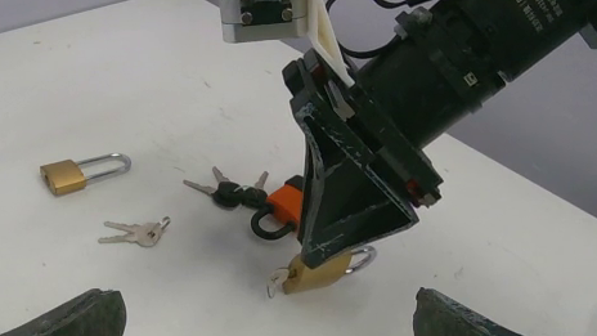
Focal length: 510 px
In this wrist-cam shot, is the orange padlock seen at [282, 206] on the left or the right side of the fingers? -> right
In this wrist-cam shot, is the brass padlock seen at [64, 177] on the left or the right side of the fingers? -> left
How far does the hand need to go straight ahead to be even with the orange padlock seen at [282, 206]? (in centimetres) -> 20.9 cm
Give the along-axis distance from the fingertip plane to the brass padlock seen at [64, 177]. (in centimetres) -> 21.3 cm
